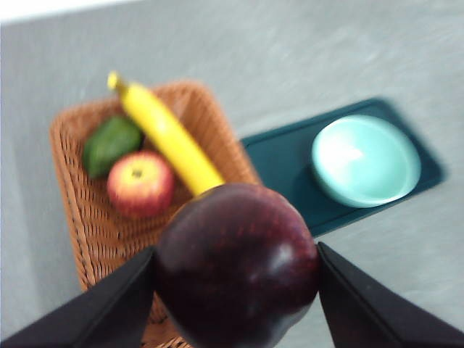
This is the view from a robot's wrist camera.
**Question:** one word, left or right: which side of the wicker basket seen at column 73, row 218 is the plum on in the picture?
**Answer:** Right

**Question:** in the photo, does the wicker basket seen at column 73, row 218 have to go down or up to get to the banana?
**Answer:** Up

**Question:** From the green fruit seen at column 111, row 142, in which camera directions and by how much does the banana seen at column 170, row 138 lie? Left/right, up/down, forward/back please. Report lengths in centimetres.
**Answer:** 6.3 centimetres to the right; 0.6 centimetres up; 1.3 centimetres forward

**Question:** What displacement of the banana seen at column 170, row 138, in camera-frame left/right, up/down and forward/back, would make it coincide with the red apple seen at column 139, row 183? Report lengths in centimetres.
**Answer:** 2.2 centimetres to the left; 5.1 centimetres down; 4.9 centimetres back

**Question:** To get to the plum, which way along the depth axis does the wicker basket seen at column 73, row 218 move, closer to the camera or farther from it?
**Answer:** Closer

